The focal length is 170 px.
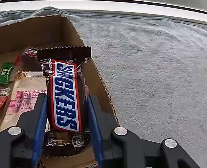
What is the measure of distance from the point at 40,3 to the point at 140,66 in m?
0.290

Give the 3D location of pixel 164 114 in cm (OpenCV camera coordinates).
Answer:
(10.2, 5.3, 26.2)

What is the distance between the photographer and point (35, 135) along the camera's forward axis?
7.4 cm

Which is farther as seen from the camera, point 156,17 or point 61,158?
point 156,17

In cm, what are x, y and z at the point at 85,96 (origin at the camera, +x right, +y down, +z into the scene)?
(-1.2, 0.8, 11.5)

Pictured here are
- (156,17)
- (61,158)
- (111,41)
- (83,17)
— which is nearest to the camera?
(61,158)

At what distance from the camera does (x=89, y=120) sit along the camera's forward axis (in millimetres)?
103

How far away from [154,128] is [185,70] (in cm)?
15.1

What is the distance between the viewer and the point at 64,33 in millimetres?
302

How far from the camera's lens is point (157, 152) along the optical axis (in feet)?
0.247

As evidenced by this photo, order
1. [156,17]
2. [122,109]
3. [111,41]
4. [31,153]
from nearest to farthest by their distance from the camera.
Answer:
[31,153] < [122,109] < [111,41] < [156,17]

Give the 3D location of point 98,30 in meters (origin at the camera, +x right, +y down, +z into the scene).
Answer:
(-0.008, -0.117, 0.360)

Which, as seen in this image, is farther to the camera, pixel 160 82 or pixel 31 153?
pixel 160 82

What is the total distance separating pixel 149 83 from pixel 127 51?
8.3cm

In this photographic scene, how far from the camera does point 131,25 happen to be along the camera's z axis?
38.4 cm

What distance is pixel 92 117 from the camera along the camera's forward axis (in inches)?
3.83

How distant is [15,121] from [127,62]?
219 mm

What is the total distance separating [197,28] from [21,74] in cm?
46.9

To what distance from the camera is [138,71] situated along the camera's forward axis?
307mm

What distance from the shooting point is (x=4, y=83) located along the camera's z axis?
243 millimetres

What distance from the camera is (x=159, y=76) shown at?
30.5cm

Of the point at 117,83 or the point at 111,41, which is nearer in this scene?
the point at 117,83

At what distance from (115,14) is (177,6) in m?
0.208
